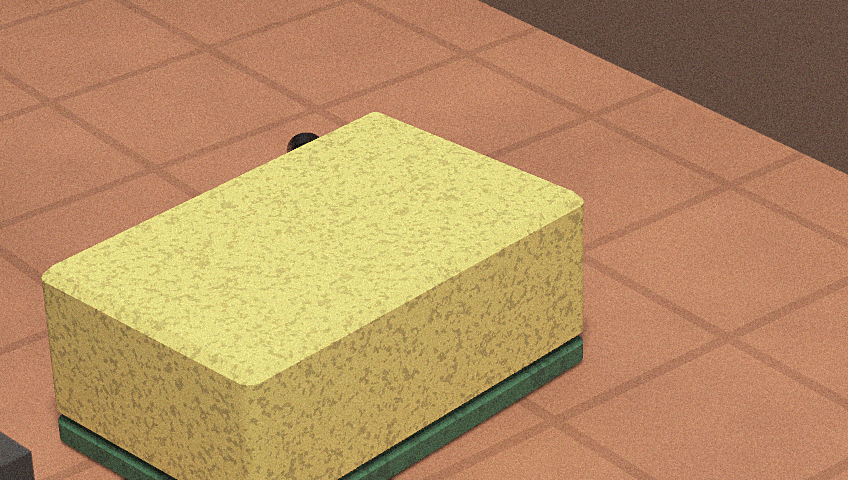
Prompt: Where along the depth axis is the sponge at x=319, y=313, counting from the camera in inches?
Response: 18.8 inches.

Prompt: Which is nearest the camera out of the surface at x=783, y=198 and the surface at x=387, y=212?
Response: The surface at x=387, y=212.

Prompt: the surface at x=351, y=147 further than 10 inches from cam
Response: Yes.

Prompt: What's the range from the camera to the surface at x=549, y=233 in inches?
Response: 20.2 inches.

Prompt: Could you estimate how far the surface at x=374, y=397 is from the camera in inches?
Response: 19.2 inches.

Prompt: Along the viewing direction, how far away is the surface at x=210, y=382 in inches?
Response: 18.4 inches.

Prompt: Distance between the sponge at x=319, y=313 and the surface at x=319, y=262 please
Measure in inches.
Response: 0.8 inches.

Prompt: Please report the distance between the lens and the surface at x=319, y=262. Measure in inches.
Response: 19.5 inches.

